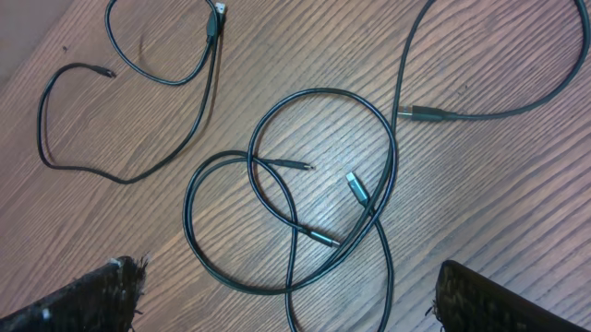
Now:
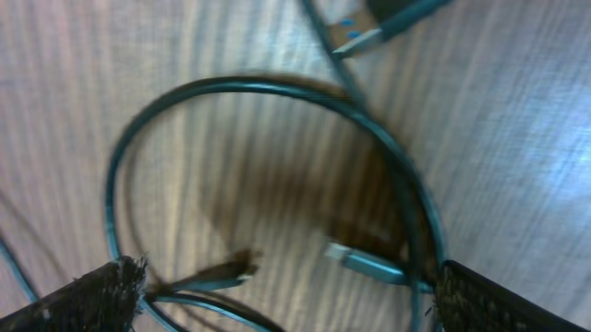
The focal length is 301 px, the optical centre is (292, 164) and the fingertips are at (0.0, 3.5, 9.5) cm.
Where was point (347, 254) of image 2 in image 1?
[353, 180]
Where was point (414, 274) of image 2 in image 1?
[369, 203]
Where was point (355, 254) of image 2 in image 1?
[356, 181]
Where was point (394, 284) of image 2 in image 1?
[361, 204]
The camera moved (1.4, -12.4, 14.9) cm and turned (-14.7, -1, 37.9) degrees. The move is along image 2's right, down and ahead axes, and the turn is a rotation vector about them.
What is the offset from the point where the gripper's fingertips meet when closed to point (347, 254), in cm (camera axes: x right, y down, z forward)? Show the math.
In image 1: (353, 180)
Lens distortion: small
Without the rotation = (353, 180) rotated by (14.7, 1, -37.9) degrees = (332, 63)
Parallax in y = 63 - 254 = -191 px
Pixels from centre = 63 - 164 = -101 px
Depth = (focal length * move down - pixels from centre * move ahead) / parallax = (301 * (-12.4) - (-101) * 14.9) / (-191) = (-3732.4 - (-1504.9)) / (-191) = -2227.5 / (-191) = 11.7 cm
Right of the camera = (x - centre x) * depth / focal length = (347 - 292) * 11.7 / 301 = 2.1 cm
Down from the camera = (y - centre y) * depth / focal length = (254 - 164) * 11.7 / 301 = 3.5 cm
Offset = (right, down, depth) - fingertips = (2.1, 3.5, 11.7) - (0.0, 3.5, 9.5) = (2.1, 0.0, 2.2) cm
Between the fingers? no
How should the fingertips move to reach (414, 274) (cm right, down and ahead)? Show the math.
In image 1: (369, 203)
Lens distortion: small
Without the rotation = (369, 203) rotated by (14.7, 1, -37.9) degrees = (359, 72)
Parallax in y = 72 - 274 = -202 px
Pixels from centre = 72 - 164 = -92 px
Depth = (focal length * move down - pixels from centre * move ahead) / parallax = (301 * (-12.4) - (-92) * 14.9) / (-202) = (-3732.4 - (-1370.8)) / (-202) = -2361.6 / (-202) = 11.7 cm
Right of the camera = (x - centre x) * depth / focal length = (414 - 292) * 11.7 / 301 = 4.7 cm
Down from the camera = (y - centre y) * depth / focal length = (274 - 164) * 11.7 / 301 = 4.3 cm
Offset = (right, down, depth) - fingertips = (4.7, 4.3, 11.7) - (0.0, 3.5, 9.5) = (4.7, 0.8, 2.2) cm
Between the fingers? no
